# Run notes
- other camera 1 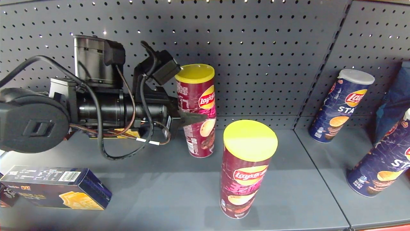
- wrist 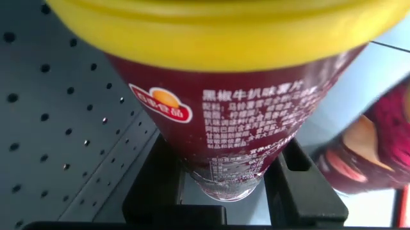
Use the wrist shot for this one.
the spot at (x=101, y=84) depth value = 18.6 centimeters
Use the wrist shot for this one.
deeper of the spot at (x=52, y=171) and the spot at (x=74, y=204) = the spot at (x=74, y=204)
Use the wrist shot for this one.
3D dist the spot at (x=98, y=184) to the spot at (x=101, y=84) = 12.0 centimeters
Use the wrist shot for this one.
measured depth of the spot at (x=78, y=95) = 17.1 centimeters
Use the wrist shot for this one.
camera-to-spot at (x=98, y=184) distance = 23.6 centimeters
